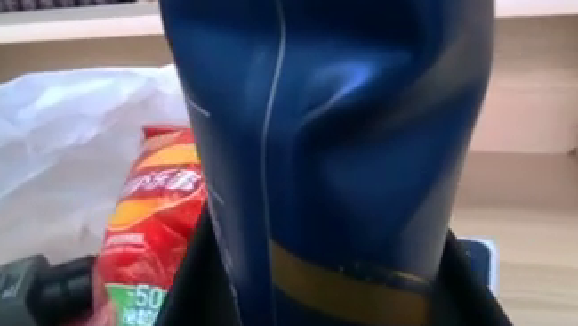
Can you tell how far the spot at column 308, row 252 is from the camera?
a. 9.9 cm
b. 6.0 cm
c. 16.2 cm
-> b
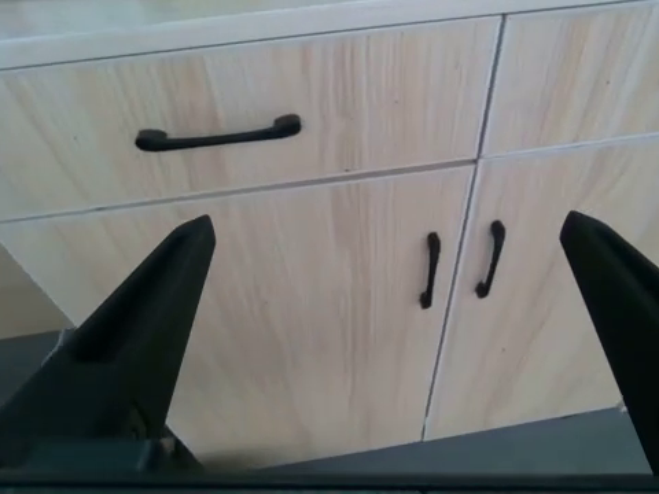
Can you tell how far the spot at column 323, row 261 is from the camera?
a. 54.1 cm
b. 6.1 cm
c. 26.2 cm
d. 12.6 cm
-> a
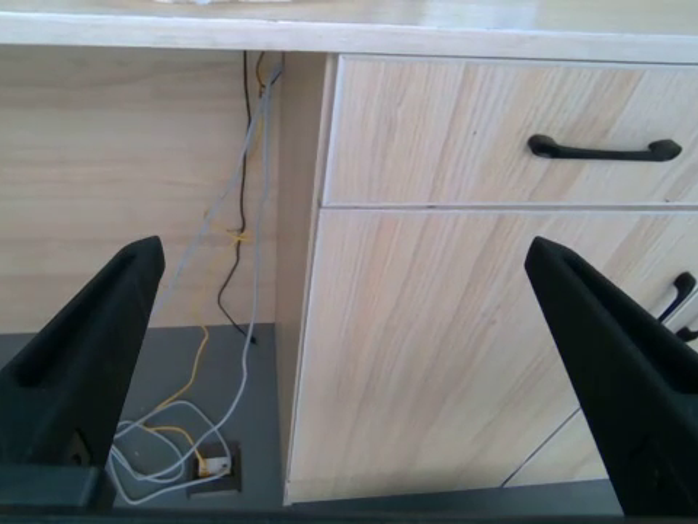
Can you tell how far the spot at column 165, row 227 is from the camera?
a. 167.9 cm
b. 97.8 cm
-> b
